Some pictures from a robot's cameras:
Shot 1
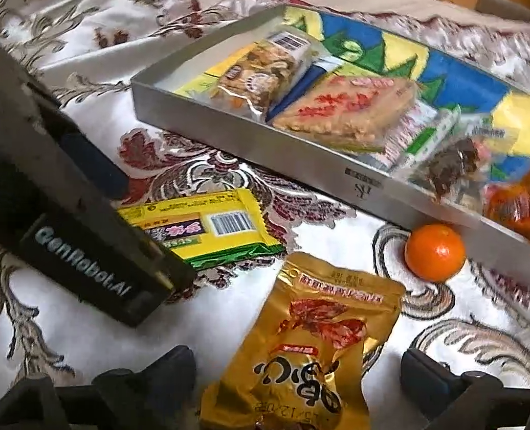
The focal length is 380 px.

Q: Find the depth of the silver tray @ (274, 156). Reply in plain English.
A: The depth of the silver tray @ (274, 156) is 24.1 centimeters.
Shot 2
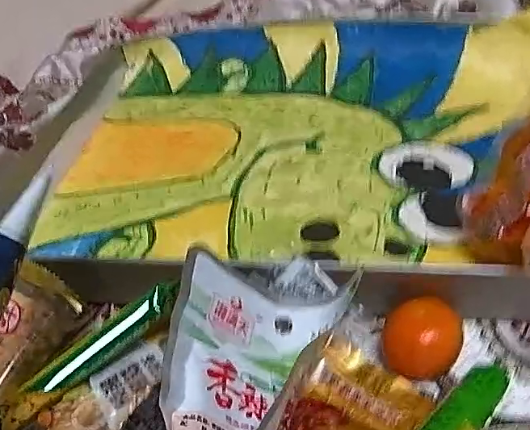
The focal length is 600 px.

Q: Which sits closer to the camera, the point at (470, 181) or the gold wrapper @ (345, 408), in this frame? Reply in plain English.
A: Between the point at (470, 181) and the gold wrapper @ (345, 408), the one more in the foreground is the gold wrapper @ (345, 408).
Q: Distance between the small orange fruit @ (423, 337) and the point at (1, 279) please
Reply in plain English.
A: The distance separating the small orange fruit @ (423, 337) and the point at (1, 279) is roughly 16.0 centimeters.
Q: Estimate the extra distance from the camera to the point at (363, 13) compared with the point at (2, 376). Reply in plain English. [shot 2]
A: Measured from the camera, the point at (363, 13) sits behind the point at (2, 376) by 30.1 centimeters.
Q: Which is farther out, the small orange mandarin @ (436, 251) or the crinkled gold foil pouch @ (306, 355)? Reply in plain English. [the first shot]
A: When the small orange mandarin @ (436, 251) and the crinkled gold foil pouch @ (306, 355) are compared by camera distance, the farther is the small orange mandarin.
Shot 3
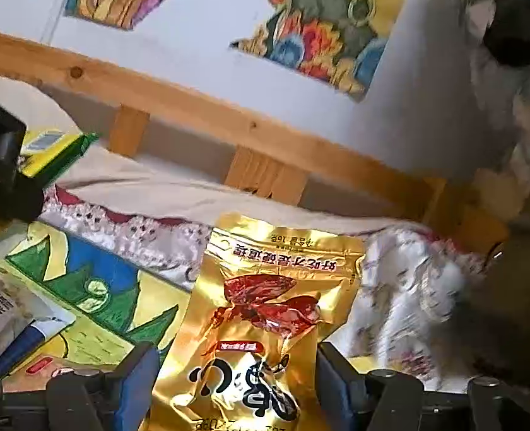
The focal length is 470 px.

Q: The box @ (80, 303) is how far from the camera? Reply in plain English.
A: From the viewpoint of this photo, the box @ (80, 303) is 36.6 centimeters away.
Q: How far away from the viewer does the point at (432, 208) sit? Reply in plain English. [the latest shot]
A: Measured from the camera, the point at (432, 208) is 74.5 centimeters away.
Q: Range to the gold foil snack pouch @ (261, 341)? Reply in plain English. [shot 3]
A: The range from the camera to the gold foil snack pouch @ (261, 341) is 14.3 centimeters.
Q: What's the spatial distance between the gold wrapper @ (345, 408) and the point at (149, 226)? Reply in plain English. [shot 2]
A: From the gold wrapper @ (345, 408) to the point at (149, 226) it is 17.4 centimeters.
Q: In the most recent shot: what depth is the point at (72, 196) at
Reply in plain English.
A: From the lens, the point at (72, 196) is about 55.3 centimeters away.
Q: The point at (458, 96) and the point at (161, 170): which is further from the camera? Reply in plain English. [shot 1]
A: Of the point at (458, 96) and the point at (161, 170), the one sitting further away is the point at (458, 96).
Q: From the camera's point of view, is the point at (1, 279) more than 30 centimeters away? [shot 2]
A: no
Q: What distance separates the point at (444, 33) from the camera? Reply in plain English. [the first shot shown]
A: The distance from the camera to the point at (444, 33) is 48.7 centimeters.
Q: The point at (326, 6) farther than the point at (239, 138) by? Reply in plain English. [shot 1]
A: With the point at (239, 138) set to zero depth, the point at (326, 6) sits at 29.9 centimeters.
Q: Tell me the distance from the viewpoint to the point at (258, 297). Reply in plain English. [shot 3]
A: In camera coordinates, the point at (258, 297) has a depth of 15.5 centimeters.
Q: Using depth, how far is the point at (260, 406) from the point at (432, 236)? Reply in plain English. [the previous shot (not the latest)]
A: Measured in 3D, the distance from the point at (260, 406) to the point at (432, 236) is 16.6 centimeters.
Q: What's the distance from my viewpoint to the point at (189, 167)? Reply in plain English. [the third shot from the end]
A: From the lens, the point at (189, 167) is about 25.0 centimeters away.
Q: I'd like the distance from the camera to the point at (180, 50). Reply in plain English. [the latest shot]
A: The z-distance from the camera to the point at (180, 50) is 73.1 centimeters.
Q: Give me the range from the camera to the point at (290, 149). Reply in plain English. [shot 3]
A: Looking through the camera, the point at (290, 149) is about 72.3 centimeters away.
